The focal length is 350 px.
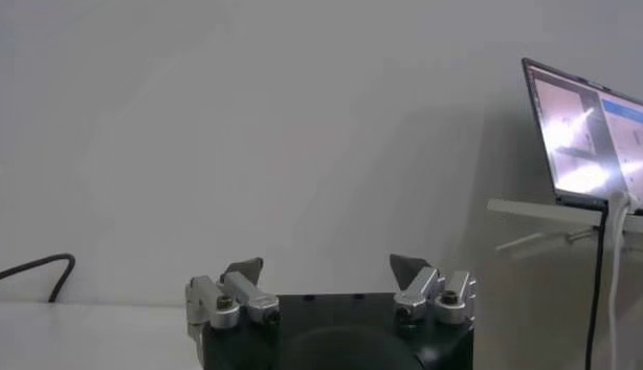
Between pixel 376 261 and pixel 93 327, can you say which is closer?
pixel 93 327

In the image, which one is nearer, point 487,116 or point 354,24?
point 354,24

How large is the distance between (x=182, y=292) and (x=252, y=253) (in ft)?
0.381

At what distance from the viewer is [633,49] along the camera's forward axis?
80.2 cm

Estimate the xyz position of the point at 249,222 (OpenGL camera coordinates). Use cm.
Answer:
(-11.2, -5.9, -53.6)

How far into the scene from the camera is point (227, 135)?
52.2 centimetres

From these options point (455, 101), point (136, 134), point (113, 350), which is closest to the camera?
point (113, 350)

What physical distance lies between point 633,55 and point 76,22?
1105 mm

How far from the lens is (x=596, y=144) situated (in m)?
0.608

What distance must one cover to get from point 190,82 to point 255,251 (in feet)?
0.884

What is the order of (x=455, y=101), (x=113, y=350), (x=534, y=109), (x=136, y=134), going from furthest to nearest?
(x=455, y=101), (x=534, y=109), (x=136, y=134), (x=113, y=350)

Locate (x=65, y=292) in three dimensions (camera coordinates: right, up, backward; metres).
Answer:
(-0.342, -0.144, -0.451)

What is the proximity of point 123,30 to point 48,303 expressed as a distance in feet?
1.228

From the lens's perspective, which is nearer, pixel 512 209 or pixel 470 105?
pixel 512 209

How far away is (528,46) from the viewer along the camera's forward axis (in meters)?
0.700

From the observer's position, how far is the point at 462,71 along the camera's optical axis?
64.5 centimetres

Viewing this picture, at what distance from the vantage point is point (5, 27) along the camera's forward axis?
427mm

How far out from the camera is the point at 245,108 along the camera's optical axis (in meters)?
0.527

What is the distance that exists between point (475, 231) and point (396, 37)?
15.40 inches

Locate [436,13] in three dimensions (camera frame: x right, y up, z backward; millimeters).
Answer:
(204, 305, -616)

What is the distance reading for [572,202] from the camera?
519 millimetres

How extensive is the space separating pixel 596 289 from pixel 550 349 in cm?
44.6

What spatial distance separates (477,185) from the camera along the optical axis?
0.670 metres
